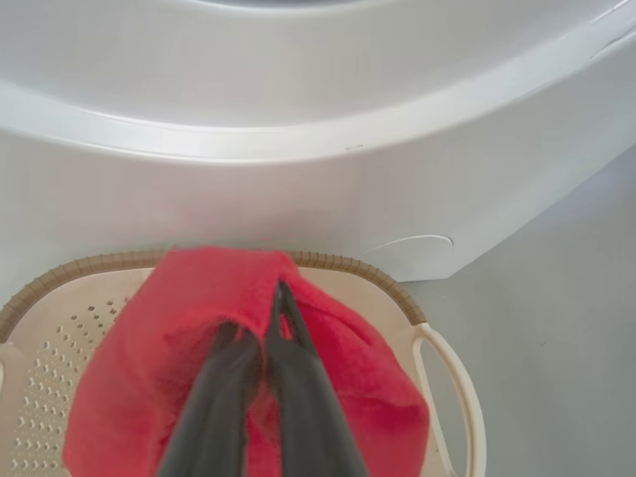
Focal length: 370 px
depth of pixel column 618, row 387
The camera is 479 mm from pixel column 618, row 387.
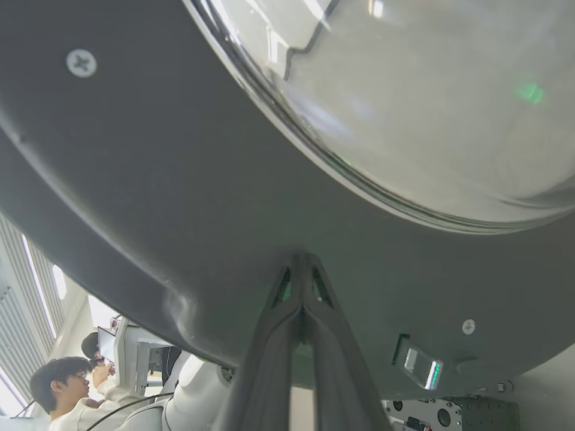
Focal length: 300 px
depth of pixel column 208, row 207
The camera is 100 mm from pixel column 208, row 207.
